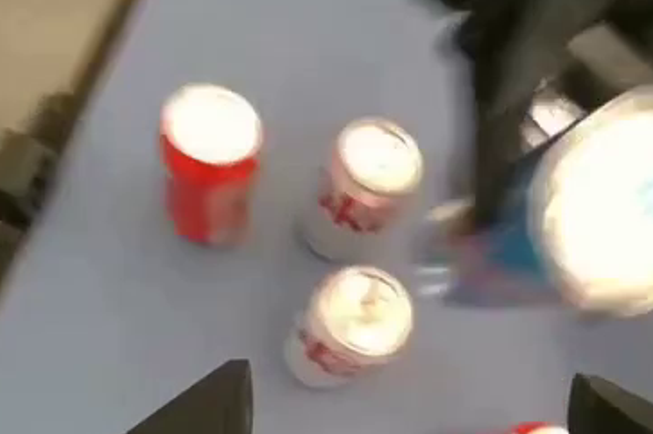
If someone pokes the left side of the red can located at (210, 122) from the camera's perspective, does it slide farther or closer with respect to the silver Diet Coke can located at (354, 323)?
[A] closer [B] farther
Answer: [A]
If this photo were flipped vertically, which side would the red can located at (210, 122) be on, left or right?
[A] left [B] right
Answer: [A]
